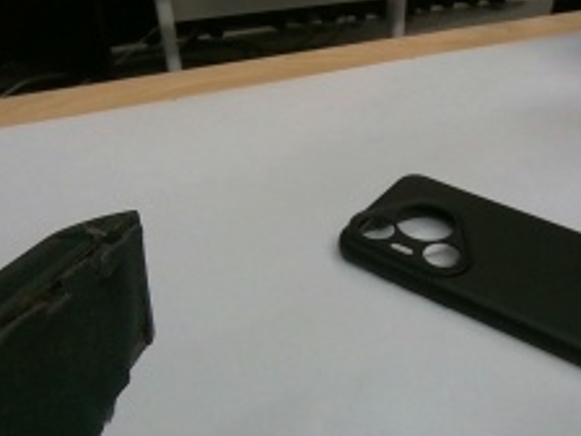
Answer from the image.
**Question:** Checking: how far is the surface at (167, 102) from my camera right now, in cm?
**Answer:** 42 cm

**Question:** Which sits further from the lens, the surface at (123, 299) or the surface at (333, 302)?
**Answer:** the surface at (333, 302)

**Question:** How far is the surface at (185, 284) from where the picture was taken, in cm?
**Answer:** 27 cm

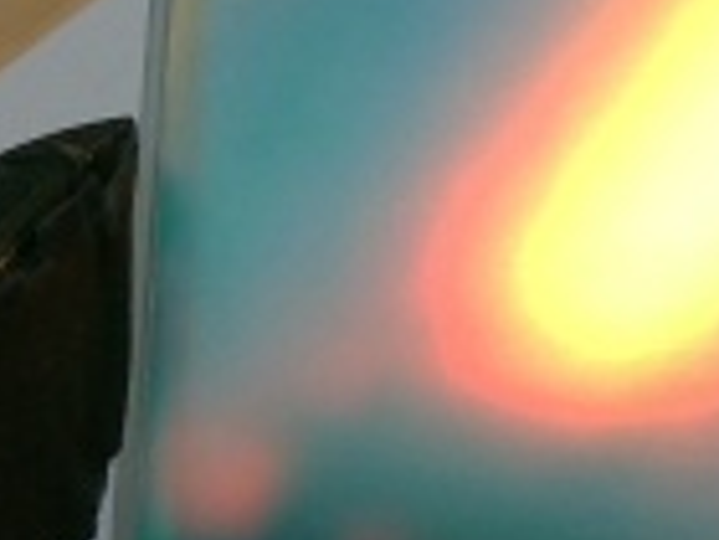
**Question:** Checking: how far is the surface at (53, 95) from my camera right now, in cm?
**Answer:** 35 cm

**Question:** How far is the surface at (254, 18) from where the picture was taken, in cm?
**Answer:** 8 cm

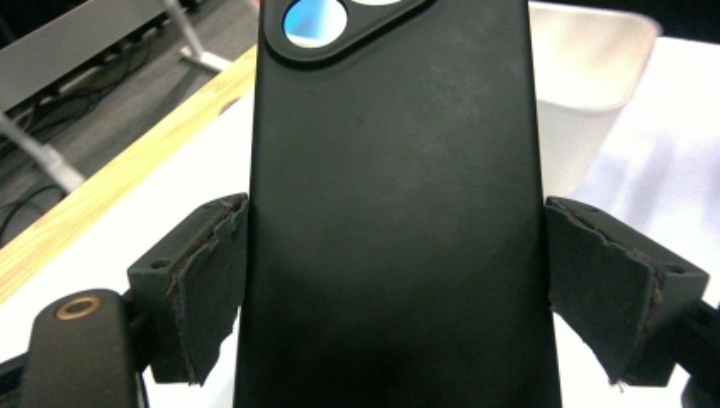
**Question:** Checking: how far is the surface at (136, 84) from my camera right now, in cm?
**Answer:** 170 cm

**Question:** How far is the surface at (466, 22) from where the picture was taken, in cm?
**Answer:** 9 cm

